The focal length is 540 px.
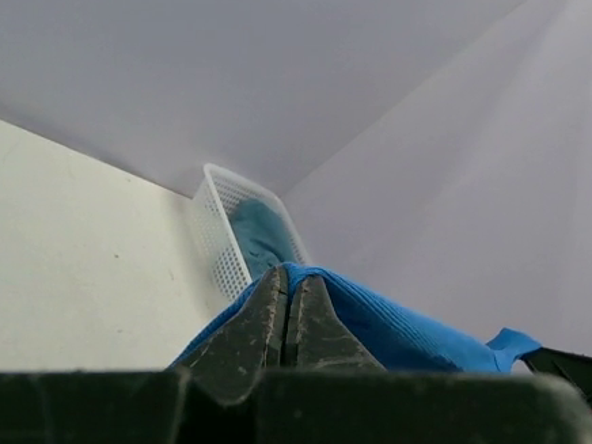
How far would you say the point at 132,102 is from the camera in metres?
0.920

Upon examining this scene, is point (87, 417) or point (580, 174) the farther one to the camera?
point (580, 174)

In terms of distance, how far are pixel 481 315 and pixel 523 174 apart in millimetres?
269

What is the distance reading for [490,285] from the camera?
941mm

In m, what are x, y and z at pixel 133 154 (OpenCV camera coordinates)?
(-0.304, -0.127, 1.014)

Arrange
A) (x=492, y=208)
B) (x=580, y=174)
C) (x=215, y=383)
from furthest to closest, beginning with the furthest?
1. (x=492, y=208)
2. (x=580, y=174)
3. (x=215, y=383)

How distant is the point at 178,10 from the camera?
2.665ft

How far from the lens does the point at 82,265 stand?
2.582ft

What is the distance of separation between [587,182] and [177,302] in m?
0.725

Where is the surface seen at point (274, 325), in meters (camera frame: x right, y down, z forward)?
(-0.004, 0.020, 0.102)

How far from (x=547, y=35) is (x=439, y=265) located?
19.02 inches

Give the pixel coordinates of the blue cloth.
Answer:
[420, 331]

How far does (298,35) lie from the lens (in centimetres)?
92.2

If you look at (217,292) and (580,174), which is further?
(217,292)

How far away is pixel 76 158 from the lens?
0.933 metres

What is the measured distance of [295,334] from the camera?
9.7 centimetres

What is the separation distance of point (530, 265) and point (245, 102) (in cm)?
59.2

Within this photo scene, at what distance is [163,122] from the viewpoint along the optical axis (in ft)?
3.215
